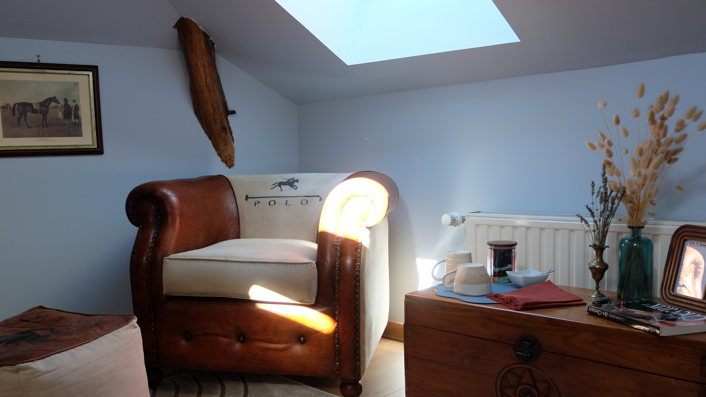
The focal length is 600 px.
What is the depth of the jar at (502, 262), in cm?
204.6
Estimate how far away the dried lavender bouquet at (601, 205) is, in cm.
175.9
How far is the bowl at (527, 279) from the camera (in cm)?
195.8
